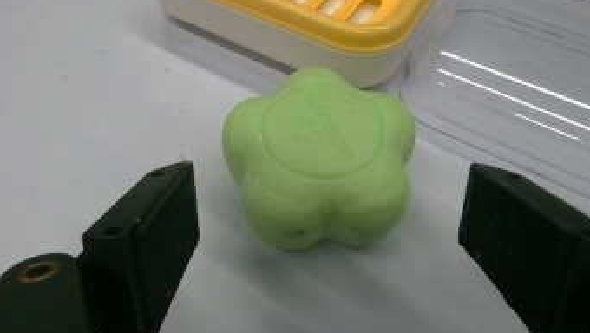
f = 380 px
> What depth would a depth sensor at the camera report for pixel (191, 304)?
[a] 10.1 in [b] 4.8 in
[b]
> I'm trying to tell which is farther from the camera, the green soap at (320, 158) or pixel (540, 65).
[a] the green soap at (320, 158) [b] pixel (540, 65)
[b]
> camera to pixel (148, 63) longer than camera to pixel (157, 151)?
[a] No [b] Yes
[b]
